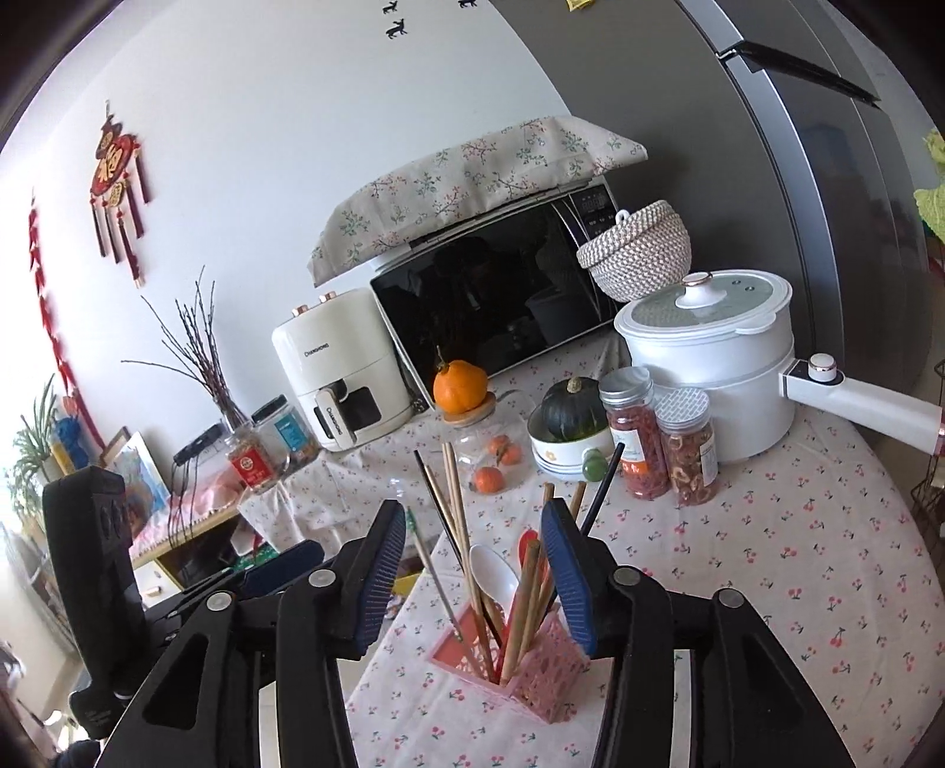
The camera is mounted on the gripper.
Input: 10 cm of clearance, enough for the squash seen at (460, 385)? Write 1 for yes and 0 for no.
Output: 1
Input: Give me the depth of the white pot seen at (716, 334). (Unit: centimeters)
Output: approximately 27.9 cm
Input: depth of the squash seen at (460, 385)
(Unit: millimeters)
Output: approximately 493 mm
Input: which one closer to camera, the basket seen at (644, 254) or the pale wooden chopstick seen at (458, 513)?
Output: the pale wooden chopstick
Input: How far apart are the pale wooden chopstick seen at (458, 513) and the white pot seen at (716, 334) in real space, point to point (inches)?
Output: approximately 11.0 in
